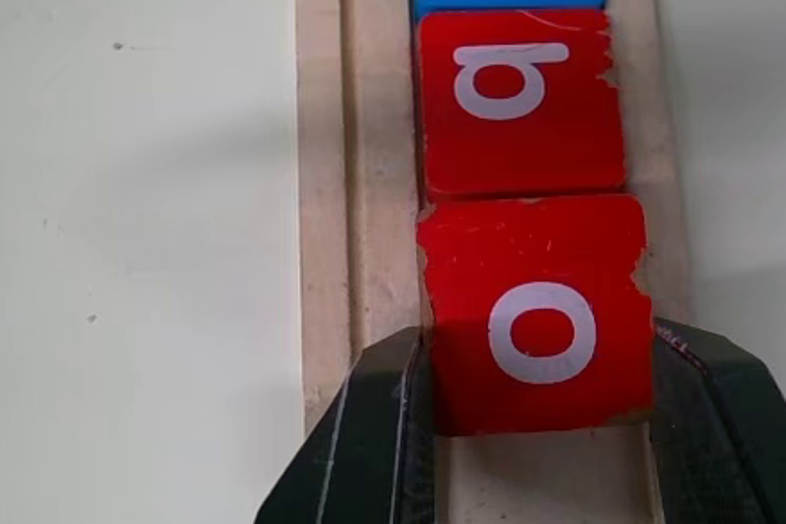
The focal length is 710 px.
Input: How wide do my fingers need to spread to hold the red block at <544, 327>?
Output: 0.030 m.
